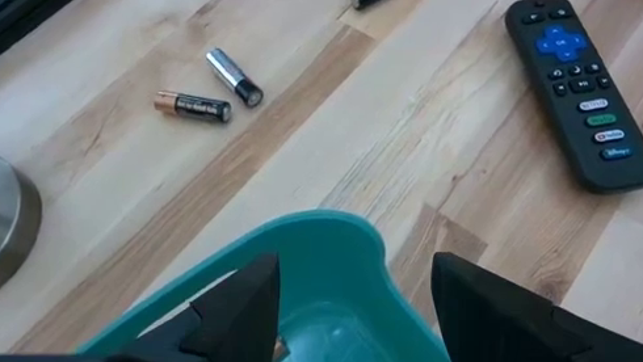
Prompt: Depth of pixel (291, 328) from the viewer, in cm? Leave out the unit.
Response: 21.1

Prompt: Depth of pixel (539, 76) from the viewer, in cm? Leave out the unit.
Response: 25.4

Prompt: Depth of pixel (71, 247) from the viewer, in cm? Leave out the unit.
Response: 24.1

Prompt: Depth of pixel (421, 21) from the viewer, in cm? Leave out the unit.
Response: 30.5

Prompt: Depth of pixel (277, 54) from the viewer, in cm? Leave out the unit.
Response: 30.0

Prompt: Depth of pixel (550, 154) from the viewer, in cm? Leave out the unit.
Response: 25.0

